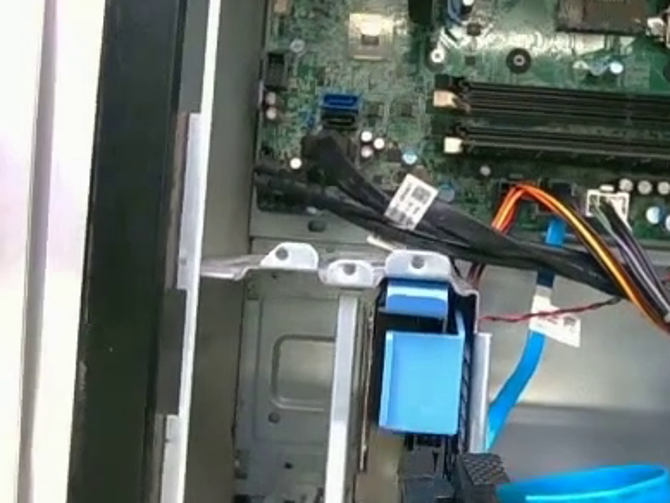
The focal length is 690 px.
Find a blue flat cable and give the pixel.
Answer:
(588, 495)

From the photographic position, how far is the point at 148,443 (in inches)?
6.88

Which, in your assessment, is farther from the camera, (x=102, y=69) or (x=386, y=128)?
(x=386, y=128)

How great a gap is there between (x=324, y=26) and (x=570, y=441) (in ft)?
0.771

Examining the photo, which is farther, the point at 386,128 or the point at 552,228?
the point at 386,128

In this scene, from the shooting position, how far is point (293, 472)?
0.343 meters

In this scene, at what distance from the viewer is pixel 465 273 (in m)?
0.268

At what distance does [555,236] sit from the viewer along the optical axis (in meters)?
0.274

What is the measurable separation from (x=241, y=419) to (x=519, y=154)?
185mm

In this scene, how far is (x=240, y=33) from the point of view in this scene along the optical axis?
0.884 ft

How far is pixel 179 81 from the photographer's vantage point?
0.566 ft

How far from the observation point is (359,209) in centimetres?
26.4

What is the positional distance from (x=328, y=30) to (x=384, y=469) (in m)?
0.211

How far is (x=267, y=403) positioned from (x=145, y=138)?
7.92 inches

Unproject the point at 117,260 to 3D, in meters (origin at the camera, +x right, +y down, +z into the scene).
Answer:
(-0.052, 0.002, 0.172)

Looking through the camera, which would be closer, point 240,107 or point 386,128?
point 240,107

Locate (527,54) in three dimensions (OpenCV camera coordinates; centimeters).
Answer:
(9.1, -9.3, 31.1)

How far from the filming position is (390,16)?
31.8 centimetres
